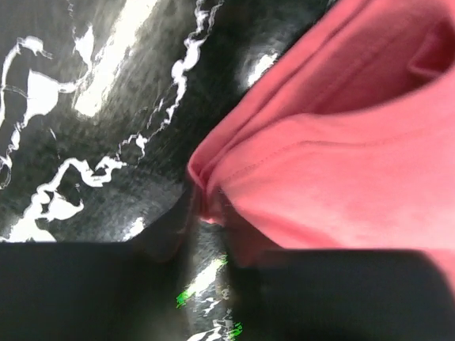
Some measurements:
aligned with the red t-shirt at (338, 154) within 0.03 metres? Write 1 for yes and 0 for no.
0
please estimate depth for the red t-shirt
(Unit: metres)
about 0.135 metres
